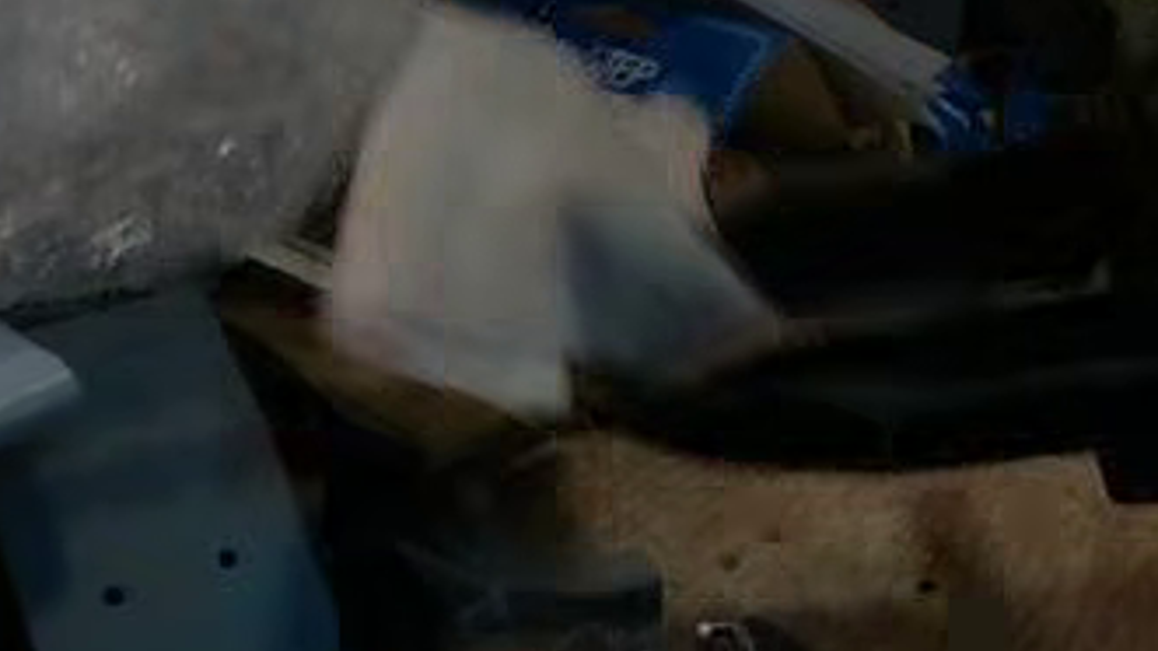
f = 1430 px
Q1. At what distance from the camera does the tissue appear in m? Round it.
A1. 0.18

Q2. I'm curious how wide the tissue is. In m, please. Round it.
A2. 0.06

